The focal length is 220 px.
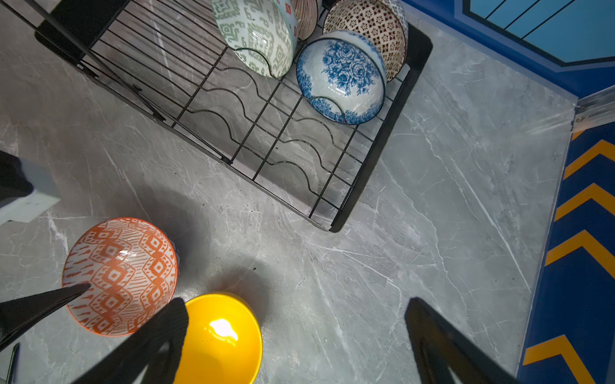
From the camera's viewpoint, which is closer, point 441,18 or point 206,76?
point 206,76

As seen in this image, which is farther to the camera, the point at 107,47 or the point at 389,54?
the point at 107,47

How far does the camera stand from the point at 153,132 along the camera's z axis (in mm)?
309

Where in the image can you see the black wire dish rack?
(370, 160)

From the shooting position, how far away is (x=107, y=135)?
30.2cm

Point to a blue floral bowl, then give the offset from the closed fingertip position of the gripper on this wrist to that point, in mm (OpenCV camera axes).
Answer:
[343, 76], offset (63, -196, 212)

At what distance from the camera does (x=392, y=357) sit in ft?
1.00

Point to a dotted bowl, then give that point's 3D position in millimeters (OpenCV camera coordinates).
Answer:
[372,26], at (85, -173, 250)

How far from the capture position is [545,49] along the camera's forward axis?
1.236ft

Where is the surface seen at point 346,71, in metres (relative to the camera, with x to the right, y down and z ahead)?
(0.065, -0.149, 0.300)

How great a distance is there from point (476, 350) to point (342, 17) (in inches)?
12.22

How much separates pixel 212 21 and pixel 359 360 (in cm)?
51.8

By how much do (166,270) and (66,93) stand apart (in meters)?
0.28

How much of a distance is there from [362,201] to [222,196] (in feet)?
0.67

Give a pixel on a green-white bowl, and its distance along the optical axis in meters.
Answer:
(259, 33), 0.312 meters

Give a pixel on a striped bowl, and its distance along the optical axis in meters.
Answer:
(304, 16), 0.276 meters

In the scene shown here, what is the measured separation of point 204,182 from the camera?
0.31 m

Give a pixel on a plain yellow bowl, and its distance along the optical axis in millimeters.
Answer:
(219,339), 274 millimeters

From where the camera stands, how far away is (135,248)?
27.8cm

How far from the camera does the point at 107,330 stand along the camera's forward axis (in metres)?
0.23

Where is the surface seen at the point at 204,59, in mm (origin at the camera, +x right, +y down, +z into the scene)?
(-144, -180, 329)

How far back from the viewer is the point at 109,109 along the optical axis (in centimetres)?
30.6

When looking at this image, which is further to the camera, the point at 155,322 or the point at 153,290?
the point at 153,290
